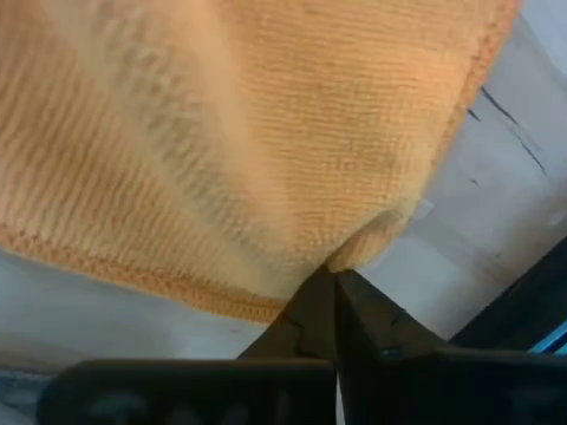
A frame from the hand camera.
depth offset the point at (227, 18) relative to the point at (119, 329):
-28 mm.
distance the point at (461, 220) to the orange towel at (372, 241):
26 mm.
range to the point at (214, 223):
89 mm.
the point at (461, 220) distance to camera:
106 mm.
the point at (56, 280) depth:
87 mm.
